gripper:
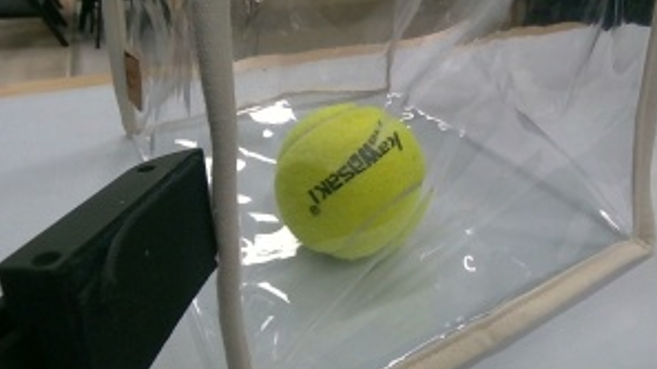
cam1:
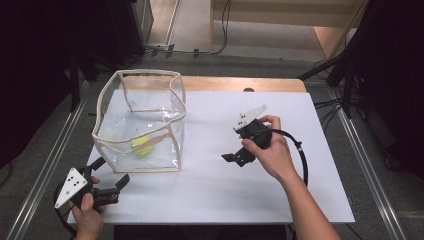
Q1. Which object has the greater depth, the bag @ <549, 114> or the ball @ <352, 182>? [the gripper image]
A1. The bag.

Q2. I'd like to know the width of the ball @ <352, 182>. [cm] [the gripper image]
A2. About 6.0 centimetres.

